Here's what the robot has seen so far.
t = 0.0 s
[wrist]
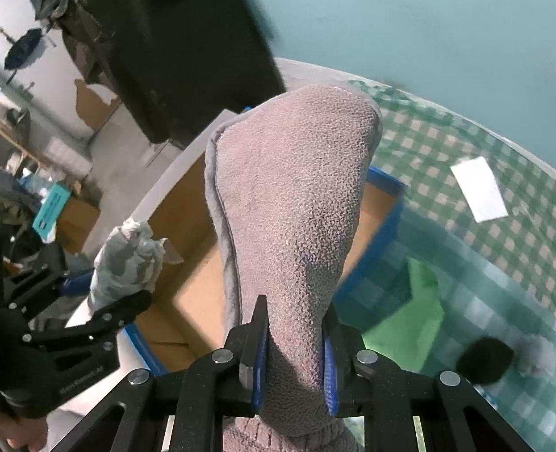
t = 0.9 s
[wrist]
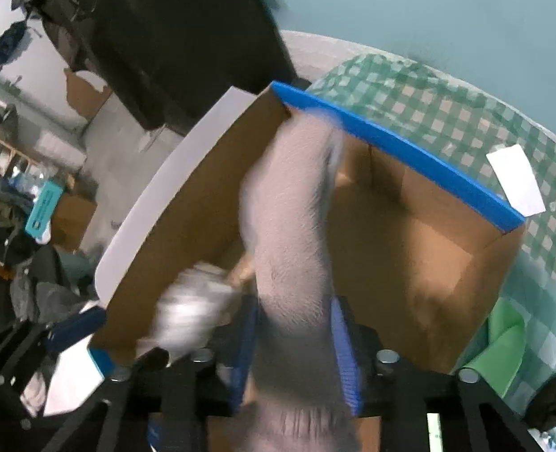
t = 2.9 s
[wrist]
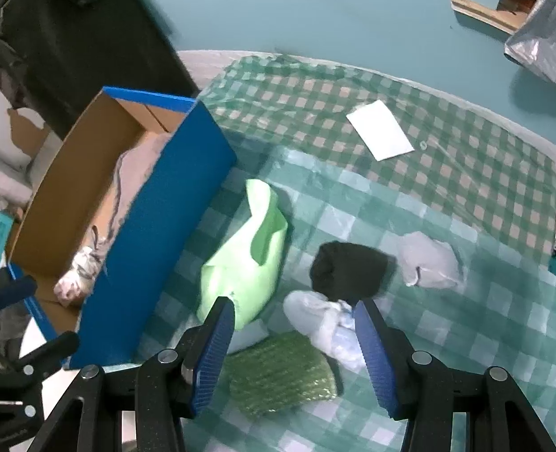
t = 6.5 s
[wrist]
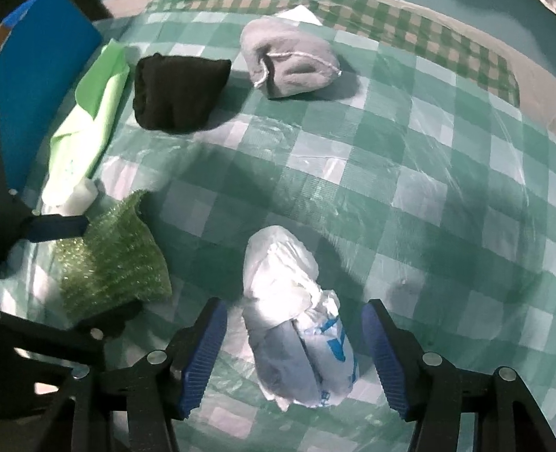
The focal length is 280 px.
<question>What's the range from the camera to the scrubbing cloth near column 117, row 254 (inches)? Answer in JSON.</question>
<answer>{"value_in": 6.3}</answer>
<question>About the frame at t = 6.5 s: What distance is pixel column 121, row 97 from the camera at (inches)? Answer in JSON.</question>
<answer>{"value_in": 7.8}</answer>
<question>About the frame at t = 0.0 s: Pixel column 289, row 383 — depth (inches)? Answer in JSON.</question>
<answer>{"value_in": 3.4}</answer>
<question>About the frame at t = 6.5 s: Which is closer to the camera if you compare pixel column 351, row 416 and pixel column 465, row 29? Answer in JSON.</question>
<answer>{"value": "pixel column 351, row 416"}</answer>
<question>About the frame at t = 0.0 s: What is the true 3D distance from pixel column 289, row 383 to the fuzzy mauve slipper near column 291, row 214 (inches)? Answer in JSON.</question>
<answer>{"value_in": 2.5}</answer>
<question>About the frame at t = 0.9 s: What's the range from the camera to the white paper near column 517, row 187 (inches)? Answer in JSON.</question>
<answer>{"value_in": 18.5}</answer>
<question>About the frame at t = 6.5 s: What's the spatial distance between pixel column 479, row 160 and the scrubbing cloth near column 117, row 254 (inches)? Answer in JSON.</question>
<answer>{"value_in": 10.1}</answer>
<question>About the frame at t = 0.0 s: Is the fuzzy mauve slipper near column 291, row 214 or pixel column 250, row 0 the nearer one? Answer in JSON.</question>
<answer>{"value": "fuzzy mauve slipper near column 291, row 214"}</answer>
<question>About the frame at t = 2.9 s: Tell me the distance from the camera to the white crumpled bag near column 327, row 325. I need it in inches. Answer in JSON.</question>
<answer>{"value_in": 8.3}</answer>
